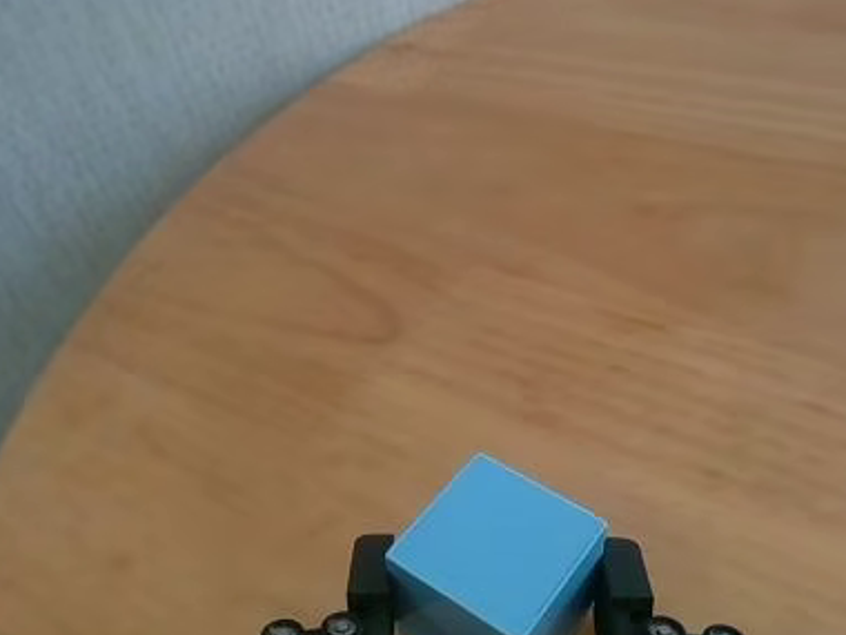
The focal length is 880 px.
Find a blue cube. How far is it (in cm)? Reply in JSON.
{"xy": [493, 567], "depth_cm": 15.6}
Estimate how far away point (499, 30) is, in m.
0.357
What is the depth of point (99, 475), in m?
0.232
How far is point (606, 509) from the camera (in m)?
0.200
